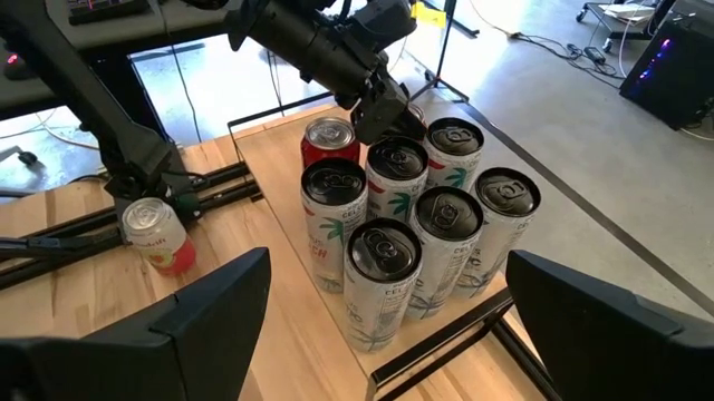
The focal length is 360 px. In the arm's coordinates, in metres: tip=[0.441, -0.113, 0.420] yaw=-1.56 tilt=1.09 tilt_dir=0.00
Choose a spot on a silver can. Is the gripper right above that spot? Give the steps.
Silver can: pixel (507, 193)
Going straight down, the gripper lands: below the image
Error right in the image ≈ 0.111 m
Error up in the image ≈ 0.147 m
Image right, in the arm's axes = (cos(yaw), sin(yaw)) = (cos(-1.56), sin(-1.56)) = (0.011, -1.000)
Image up, in the arm's axes = (-sin(yaw), cos(yaw)) = (1.000, 0.011)
Move = error right * image right + error up * image up = 0.111 * (0.011, -1.000) + 0.147 * (1.000, 0.011) = (0.148, -0.109) m
Target = tip + move = (0.441, -0.113) + (0.148, -0.109) = (0.589, -0.222) m
Length of the move = sqrt(0.148^2 + (-0.109)^2) = 0.184 m
Lined up (within 0.02 m)? 0.184 >= 0.02, so no
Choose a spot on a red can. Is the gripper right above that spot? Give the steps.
Red can: pixel (330, 139)
Going straight down, the gripper lands: below the image
Error right in the image ≈ -0.044 m
Error up in the image ≈ 0.246 m
Image right, in the arm's axes = (cos(yaw), sin(yaw)) = (cos(-1.56), sin(-1.56)) = (0.011, -1.000)
Image up, in the arm's axes = (-sin(yaw), cos(yaw)) = (1.000, 0.011)
Move = error right * image right + error up * image up = -0.044 * (0.011, -1.000) + 0.246 * (1.000, 0.011) = (0.246, 0.047) m
Target = tip + move = (0.441, -0.113) + (0.246, 0.047) = (0.687, -0.066) m
Length of the move = sqrt(0.246^2 + 0.047^2) = 0.250 m
Lined up (within 0.02 m)? 0.250 >= 0.02, so no
